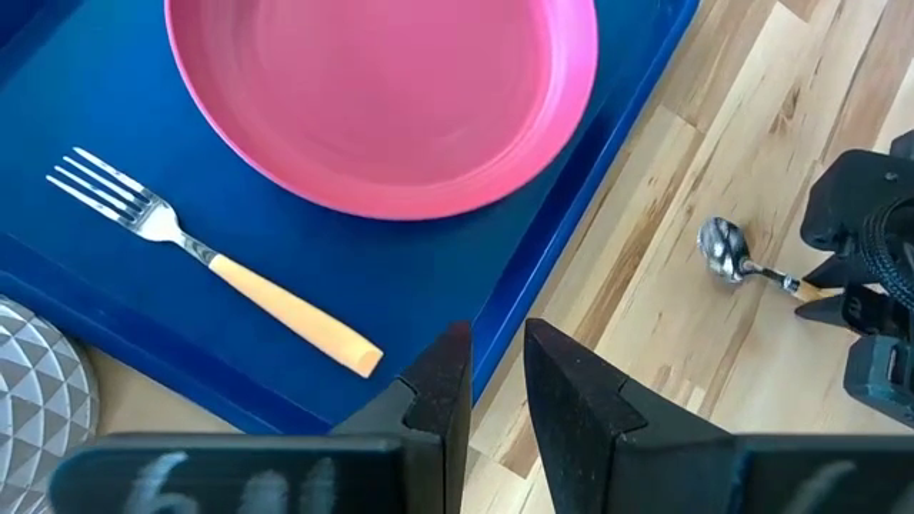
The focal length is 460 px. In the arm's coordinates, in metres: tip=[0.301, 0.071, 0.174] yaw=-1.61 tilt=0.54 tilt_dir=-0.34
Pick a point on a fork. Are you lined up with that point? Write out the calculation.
Fork: at (116, 194)
Going straight down, the gripper lands at: (425, 340)
Error right in the picture ≈ -0.179 m
Error up in the picture ≈ 0.081 m
Picture right, in the arm's axes = (cos(yaw), sin(yaw)) = (cos(-1.61), sin(-1.61)) = (-0.039, -0.999)
Picture up, in the arm's axes = (-sin(yaw), cos(yaw)) = (0.999, -0.039)
Move = error right · picture right + error up · picture up = -0.179 · (-0.039, -0.999) + 0.081 · (0.999, -0.039) = (0.088, 0.176) m
Goal = tip + move = (0.301, 0.071) + (0.088, 0.176) = (0.389, 0.247) m
Length of the move = √(0.088² + 0.176²) = 0.197 m
Lined up (within 0.02 m)? 0.197 ≥ 0.02, so no
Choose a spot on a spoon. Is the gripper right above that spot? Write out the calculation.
Spoon: at (721, 237)
Going straight down, the gripper lands at: (425, 340)
Error right in the picture ≈ 0.207 m
Error up in the picture ≈ 0.071 m
Picture right, in the arm's axes = (cos(yaw), sin(yaw)) = (cos(-1.61), sin(-1.61)) = (-0.039, -0.999)
Picture up, in the arm's axes = (-sin(yaw), cos(yaw)) = (0.999, -0.039)
Move = error right · picture right + error up · picture up = 0.207 · (-0.039, -0.999) + 0.071 · (0.999, -0.039) = (0.063, -0.210) m
Goal = tip + move = (0.301, 0.071) + (0.063, -0.210) = (0.364, -0.139) m
Length of the move = √(0.063² + (-0.210)²) = 0.219 m
Lined up (within 0.02 m)? 0.219 ≥ 0.02, so no
